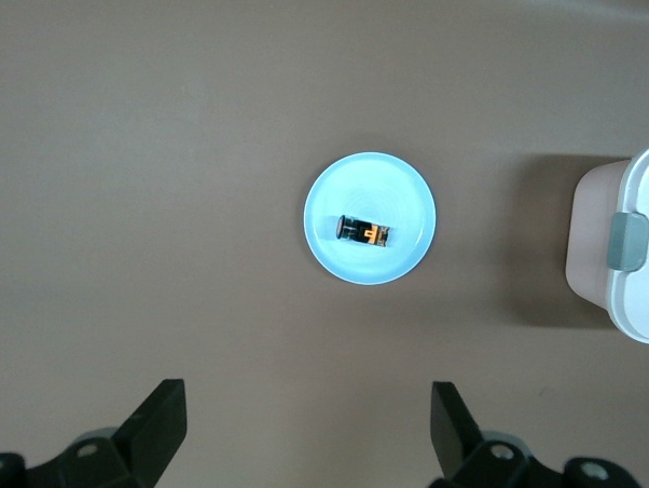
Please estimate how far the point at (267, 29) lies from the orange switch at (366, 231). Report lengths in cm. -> 30.9 centimeters.
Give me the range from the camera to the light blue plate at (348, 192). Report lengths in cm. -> 59.7 centimeters.
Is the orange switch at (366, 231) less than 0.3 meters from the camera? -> No.
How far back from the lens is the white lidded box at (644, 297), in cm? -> 46.4 centimeters.
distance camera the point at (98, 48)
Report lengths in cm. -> 57.6 centimeters.
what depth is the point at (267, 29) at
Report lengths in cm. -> 57.5 centimeters.
